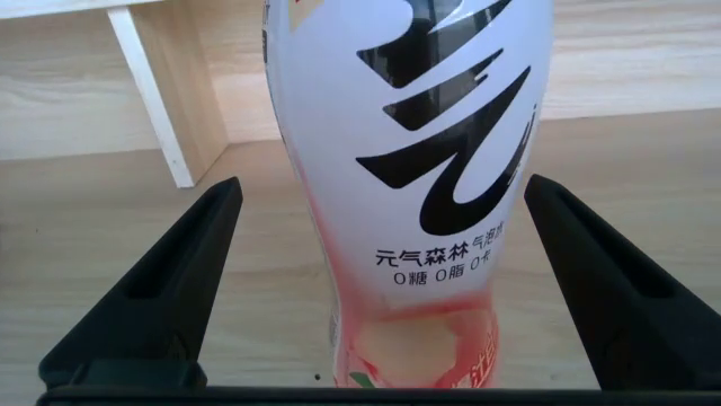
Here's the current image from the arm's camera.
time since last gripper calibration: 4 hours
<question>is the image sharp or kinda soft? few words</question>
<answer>Slightly soft, text still readable</answer>
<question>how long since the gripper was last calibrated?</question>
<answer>It was last calibrated 4 hours ago.</answer>
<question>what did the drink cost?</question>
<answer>The photo doesn't show a price, so I can't tell what it cost.</answer>
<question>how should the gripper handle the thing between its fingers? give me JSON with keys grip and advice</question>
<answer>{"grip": "gentle, from both sides", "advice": "close slowly, keep it upright and avoid squeezing hard"}</answer>
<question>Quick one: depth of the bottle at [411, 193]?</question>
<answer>73 millimeters</answer>
